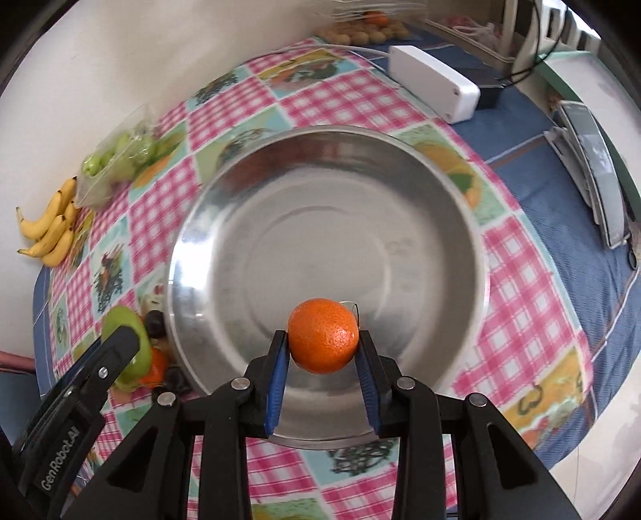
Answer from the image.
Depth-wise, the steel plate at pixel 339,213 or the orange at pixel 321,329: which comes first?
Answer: The orange.
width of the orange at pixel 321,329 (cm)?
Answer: Roughly 3.2 centimeters.
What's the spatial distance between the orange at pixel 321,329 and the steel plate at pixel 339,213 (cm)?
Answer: Roughly 11.4 centimeters.
